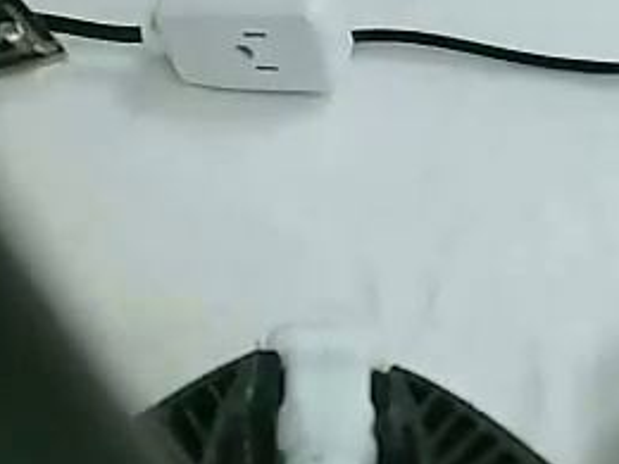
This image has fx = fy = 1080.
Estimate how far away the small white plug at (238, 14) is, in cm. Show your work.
Physical span ≈ 5.1 cm
Opposite edges: (153, 27), (336, 0)
Span in the image = √((336 − 153)² + (27 − 0)²) = 185 px
Depth = focal length × physical span ÷ span in the image = 1080 × 5.1 ÷ 185 = 29.8 cm
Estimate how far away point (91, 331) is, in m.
0.271
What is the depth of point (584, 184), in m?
0.272
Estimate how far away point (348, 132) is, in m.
0.292
